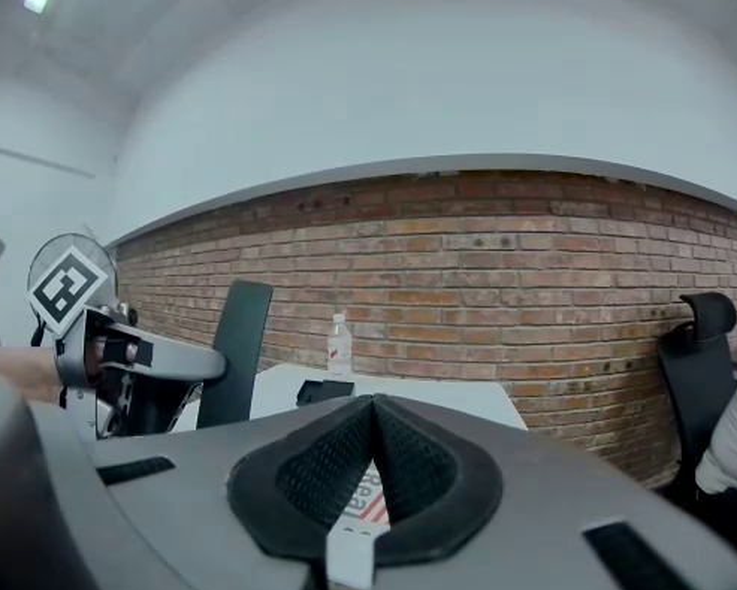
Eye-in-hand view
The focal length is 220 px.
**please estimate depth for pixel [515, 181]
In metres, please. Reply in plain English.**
About 0.62 m.

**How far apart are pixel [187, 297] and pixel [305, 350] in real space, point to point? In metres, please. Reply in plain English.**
It comes to 0.84 m.

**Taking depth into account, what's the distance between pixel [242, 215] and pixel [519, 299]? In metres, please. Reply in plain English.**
They're about 1.17 m apart.

